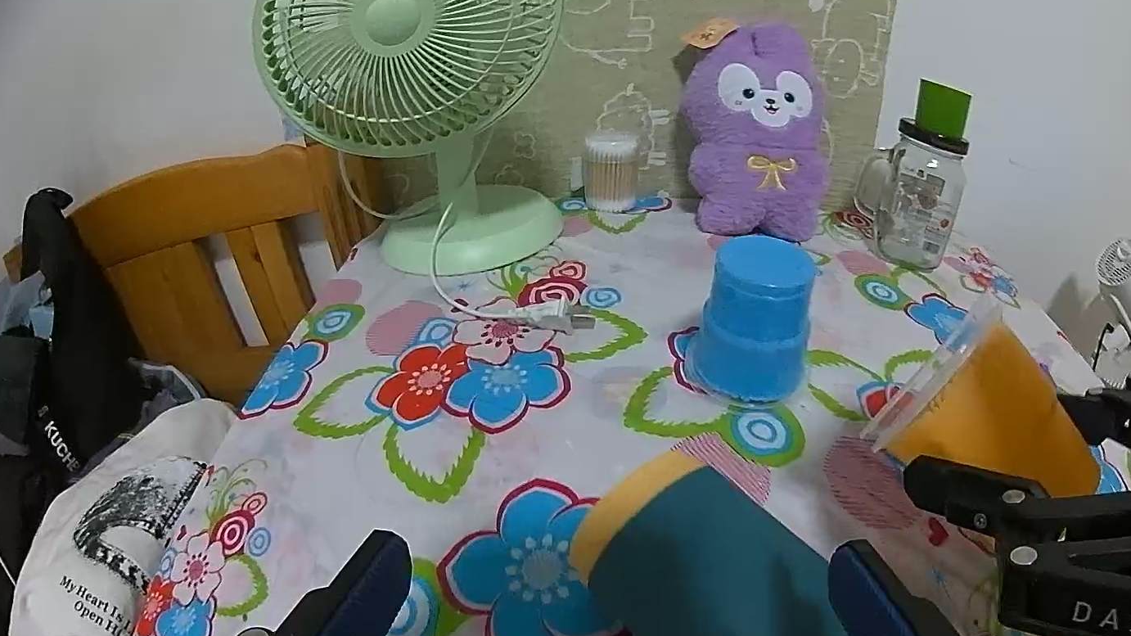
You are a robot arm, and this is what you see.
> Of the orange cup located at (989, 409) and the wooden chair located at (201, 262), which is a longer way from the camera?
the wooden chair
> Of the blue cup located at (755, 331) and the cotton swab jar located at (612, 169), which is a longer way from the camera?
the cotton swab jar
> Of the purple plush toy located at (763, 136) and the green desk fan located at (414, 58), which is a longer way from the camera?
the purple plush toy
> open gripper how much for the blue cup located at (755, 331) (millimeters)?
59 mm
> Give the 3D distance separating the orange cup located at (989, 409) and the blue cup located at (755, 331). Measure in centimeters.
13.6 cm
